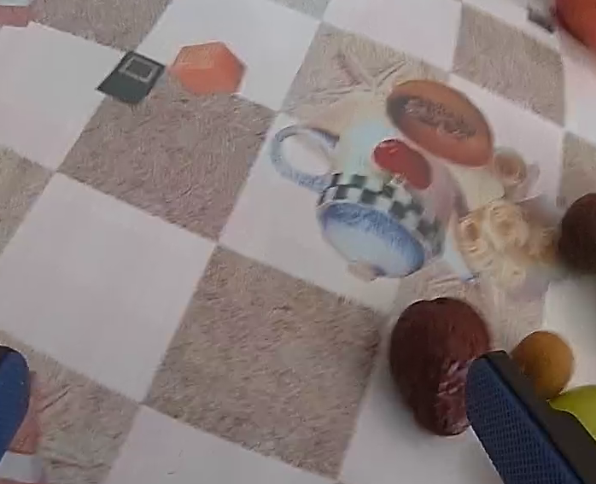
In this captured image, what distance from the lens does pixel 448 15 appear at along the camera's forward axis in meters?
0.257

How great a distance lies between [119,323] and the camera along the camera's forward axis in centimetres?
16.4

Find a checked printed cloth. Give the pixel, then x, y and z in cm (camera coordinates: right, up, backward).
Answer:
(97, 243), at (-6.9, -0.1, -17.3)

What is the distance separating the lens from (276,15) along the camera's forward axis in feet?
0.756

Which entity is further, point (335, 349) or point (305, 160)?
point (305, 160)

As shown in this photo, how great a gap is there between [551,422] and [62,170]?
17.5cm

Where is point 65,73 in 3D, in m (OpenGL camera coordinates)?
(-0.097, 0.070, -0.196)

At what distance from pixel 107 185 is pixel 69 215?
18 mm

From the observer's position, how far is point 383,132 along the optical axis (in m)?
0.217

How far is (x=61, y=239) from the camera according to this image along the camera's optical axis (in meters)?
0.170

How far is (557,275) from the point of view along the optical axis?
210 mm

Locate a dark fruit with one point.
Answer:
[435, 364]

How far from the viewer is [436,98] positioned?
230mm

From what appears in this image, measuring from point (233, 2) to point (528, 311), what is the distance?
191mm

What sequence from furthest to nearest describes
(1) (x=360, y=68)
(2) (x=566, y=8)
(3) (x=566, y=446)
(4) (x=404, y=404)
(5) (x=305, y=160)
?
(2) (x=566, y=8) > (1) (x=360, y=68) > (5) (x=305, y=160) > (4) (x=404, y=404) > (3) (x=566, y=446)

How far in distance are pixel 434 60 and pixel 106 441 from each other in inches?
8.52

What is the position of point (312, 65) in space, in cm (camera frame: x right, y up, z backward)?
(0.8, 7.8, -22.3)

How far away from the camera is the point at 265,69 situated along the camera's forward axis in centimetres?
21.6

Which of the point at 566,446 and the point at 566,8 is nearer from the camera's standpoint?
the point at 566,446
